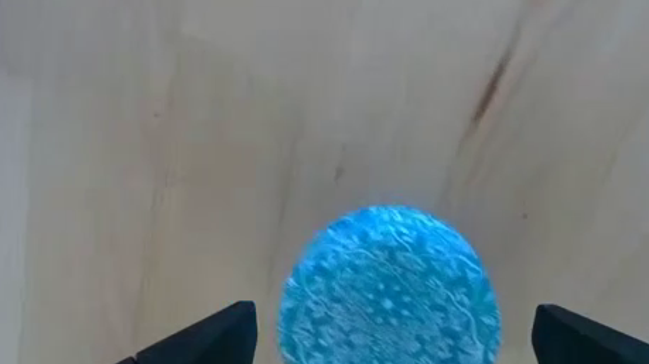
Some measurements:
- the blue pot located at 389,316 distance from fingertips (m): 0.004
